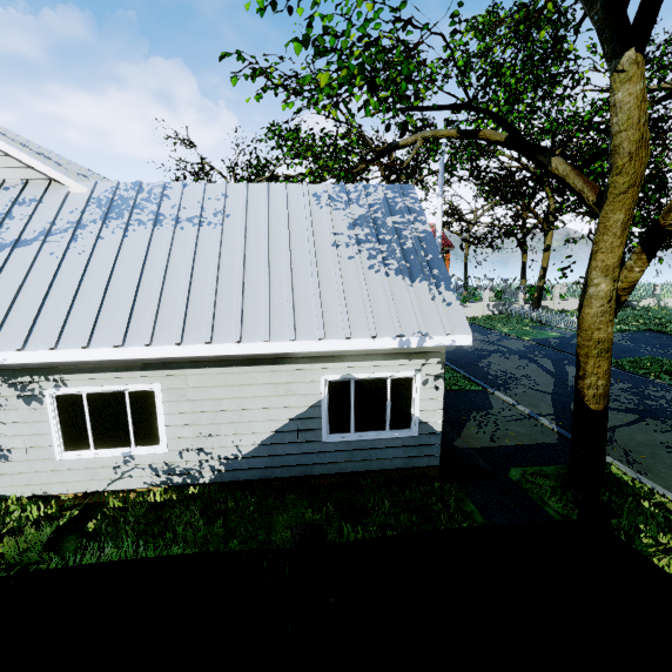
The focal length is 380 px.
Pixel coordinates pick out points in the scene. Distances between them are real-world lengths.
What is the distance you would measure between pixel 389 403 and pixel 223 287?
402 cm

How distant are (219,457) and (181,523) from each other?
1.31 metres

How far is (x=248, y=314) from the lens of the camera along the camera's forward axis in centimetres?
688

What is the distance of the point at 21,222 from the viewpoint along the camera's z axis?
768 centimetres

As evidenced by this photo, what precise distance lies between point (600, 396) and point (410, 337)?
3691 mm

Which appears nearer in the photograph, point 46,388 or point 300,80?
point 46,388

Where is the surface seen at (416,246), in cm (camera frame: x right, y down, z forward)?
(176, -198, 836)

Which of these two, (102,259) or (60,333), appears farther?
(102,259)

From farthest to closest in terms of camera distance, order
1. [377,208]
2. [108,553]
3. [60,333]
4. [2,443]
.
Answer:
[377,208] → [2,443] → [60,333] → [108,553]

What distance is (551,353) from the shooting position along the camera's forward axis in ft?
65.7

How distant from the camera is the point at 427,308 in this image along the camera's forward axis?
7372 mm

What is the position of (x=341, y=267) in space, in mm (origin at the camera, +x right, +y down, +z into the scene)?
(101, -1429, 7828)

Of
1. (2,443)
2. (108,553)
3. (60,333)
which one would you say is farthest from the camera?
(2,443)

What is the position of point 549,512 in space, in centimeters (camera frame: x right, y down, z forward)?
(399, 332, 714)

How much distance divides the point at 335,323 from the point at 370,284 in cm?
126

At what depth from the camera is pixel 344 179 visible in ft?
35.8

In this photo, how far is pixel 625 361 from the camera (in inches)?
699

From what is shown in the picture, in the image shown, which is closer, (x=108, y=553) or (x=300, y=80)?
(x=108, y=553)

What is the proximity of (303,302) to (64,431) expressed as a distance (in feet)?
16.7

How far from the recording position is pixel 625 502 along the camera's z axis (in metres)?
7.58

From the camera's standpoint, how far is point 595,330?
22.4 feet

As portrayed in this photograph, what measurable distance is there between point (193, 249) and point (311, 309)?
2.85m

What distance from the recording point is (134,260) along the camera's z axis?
741 centimetres
